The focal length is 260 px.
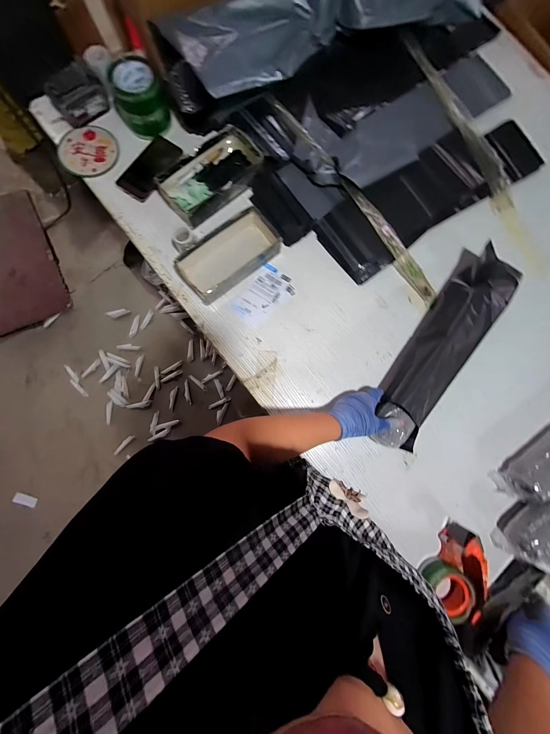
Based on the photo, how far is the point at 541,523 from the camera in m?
0.500

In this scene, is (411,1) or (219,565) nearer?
(219,565)

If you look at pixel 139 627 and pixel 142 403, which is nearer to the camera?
pixel 139 627

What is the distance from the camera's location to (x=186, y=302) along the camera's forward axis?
566 mm

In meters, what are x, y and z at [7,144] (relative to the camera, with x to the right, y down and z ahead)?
(-1.269, -1.053, 1.217)

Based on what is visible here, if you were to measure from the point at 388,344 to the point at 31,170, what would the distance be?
1.907m

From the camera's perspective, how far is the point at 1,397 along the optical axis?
1281 millimetres

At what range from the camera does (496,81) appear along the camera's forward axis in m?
0.694

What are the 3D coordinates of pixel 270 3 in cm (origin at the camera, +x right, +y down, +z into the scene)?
(-1.1, -83.8, 59.1)

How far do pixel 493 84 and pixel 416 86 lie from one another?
213mm

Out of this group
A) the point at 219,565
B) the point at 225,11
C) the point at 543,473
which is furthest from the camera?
the point at 225,11

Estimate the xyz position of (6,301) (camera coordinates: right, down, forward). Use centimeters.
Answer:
(-133.7, -32.8, 127.9)

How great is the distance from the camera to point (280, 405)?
55.0cm

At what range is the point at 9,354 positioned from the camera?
50.61 inches

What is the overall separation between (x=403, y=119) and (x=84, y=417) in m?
1.668

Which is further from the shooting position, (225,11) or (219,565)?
(225,11)

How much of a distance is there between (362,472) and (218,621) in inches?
18.28

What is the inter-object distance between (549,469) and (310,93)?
1007 millimetres

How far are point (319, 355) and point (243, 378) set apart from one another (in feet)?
0.576

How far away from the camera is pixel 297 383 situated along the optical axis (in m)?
0.562

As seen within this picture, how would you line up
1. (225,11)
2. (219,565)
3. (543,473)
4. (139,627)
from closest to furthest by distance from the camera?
(139,627) < (219,565) < (543,473) < (225,11)

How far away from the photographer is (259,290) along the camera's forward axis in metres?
0.579

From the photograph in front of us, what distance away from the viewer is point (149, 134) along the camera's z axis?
1.948 ft
